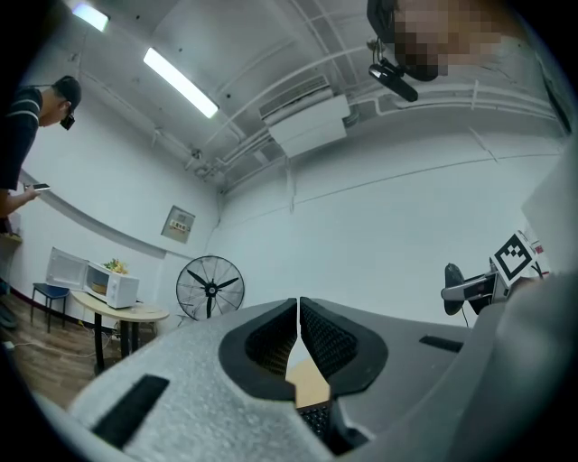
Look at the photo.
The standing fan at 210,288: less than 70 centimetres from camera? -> no
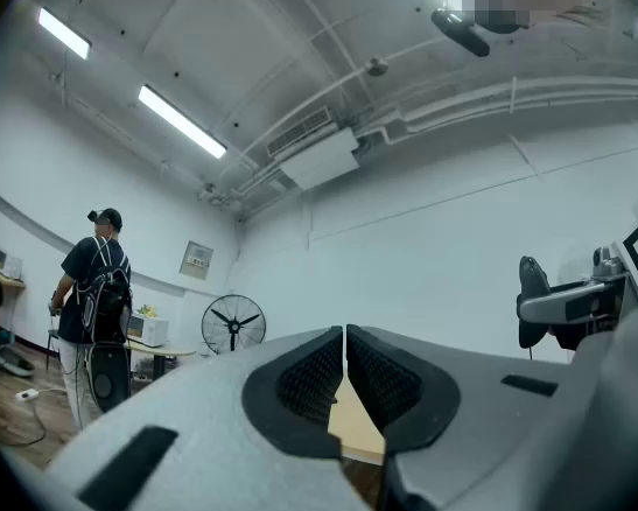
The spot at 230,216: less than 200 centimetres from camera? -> no
